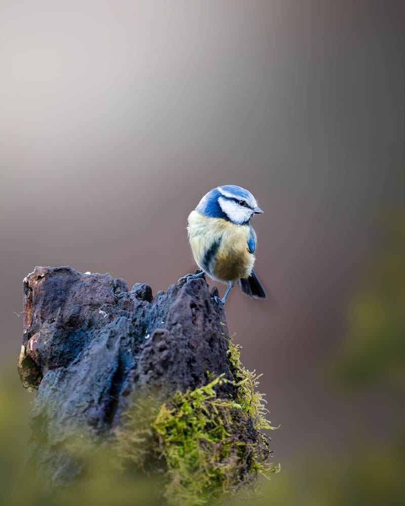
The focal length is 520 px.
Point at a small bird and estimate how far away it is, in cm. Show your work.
Pixel: (226, 239)
Endpoints: (217, 186), (224, 303)
Size in the image = √((224 - 217)² + (303 - 186)²) = 117 px
Actual size ≈ 8.6 cm
Distance from the camera = focal length × actual size / size in the image = 520 × 8.6 / 117 = 38.2 cm
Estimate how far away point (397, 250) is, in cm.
38.8
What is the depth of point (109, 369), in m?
0.25
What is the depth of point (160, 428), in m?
0.24
